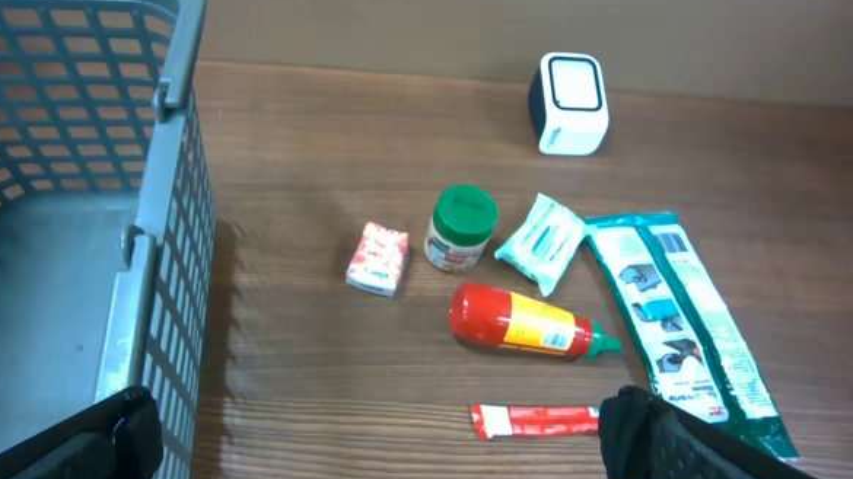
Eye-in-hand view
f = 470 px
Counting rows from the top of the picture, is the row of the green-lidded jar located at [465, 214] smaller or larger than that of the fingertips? smaller
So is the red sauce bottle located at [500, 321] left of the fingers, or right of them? right
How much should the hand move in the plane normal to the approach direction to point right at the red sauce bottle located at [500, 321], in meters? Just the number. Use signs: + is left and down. [-0.110, 0.196]
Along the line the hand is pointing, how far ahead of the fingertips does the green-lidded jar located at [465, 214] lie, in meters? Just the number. 0.385
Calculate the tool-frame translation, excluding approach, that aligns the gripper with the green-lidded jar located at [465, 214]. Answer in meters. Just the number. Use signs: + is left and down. [-0.081, 0.117]
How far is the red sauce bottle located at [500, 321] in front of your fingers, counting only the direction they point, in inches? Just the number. 12.1
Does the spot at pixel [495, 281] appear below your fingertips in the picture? no
